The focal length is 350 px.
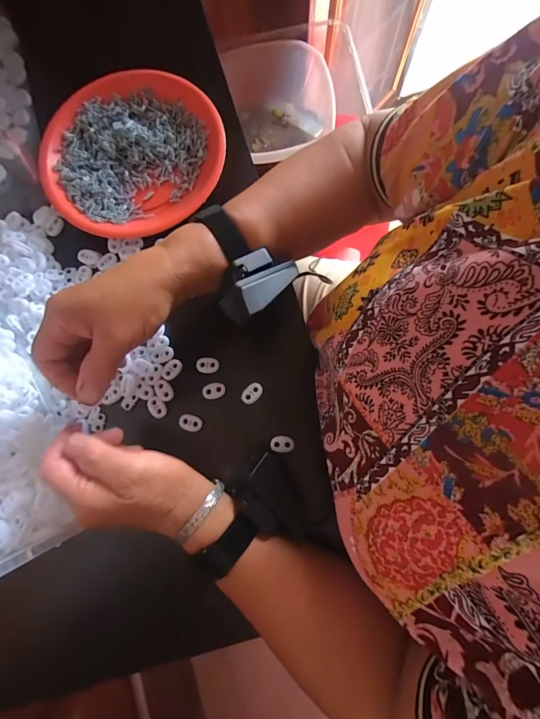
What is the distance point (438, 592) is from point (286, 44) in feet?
2.51

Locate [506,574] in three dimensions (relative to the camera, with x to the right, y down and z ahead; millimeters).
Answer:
(99, 90, 145)

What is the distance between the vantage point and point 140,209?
37.8 cm

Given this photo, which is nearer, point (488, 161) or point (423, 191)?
point (488, 161)

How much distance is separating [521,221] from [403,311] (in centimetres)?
6.6

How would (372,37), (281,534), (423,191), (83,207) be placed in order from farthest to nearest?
(372,37) → (83,207) → (281,534) → (423,191)

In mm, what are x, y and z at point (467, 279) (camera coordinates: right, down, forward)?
(96, -39, 169)

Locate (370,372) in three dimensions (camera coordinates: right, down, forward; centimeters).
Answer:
(6.3, 0.8, 21.9)

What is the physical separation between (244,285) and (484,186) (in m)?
0.16

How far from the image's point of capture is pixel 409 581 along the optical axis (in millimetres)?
188

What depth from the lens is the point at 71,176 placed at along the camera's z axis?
37.1cm

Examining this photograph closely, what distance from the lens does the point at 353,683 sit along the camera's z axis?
247 mm

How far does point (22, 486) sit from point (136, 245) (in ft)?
0.81

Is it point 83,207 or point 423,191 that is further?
point 83,207

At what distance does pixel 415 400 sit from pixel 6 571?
285mm

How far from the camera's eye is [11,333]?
1.097 ft

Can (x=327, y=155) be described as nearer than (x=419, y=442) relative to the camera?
No

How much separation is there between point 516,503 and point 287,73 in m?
0.76

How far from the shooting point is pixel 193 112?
37.8 cm

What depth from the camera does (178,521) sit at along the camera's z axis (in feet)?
0.84

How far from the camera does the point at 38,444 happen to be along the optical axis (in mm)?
304

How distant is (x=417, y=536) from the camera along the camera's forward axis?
0.18m

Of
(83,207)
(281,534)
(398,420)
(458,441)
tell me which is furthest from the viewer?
(83,207)
